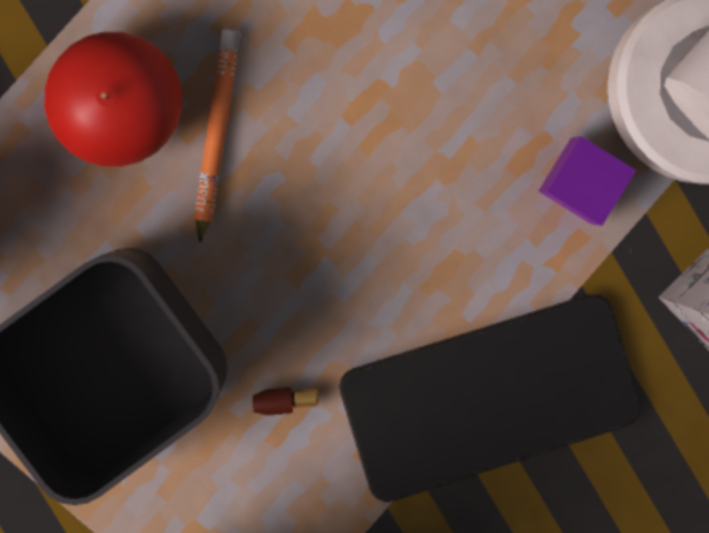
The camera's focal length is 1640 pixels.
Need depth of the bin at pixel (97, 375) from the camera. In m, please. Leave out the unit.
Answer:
0.877
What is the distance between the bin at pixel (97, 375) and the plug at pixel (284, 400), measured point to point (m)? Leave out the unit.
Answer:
0.099
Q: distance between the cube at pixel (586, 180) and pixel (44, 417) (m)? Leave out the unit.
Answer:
0.310
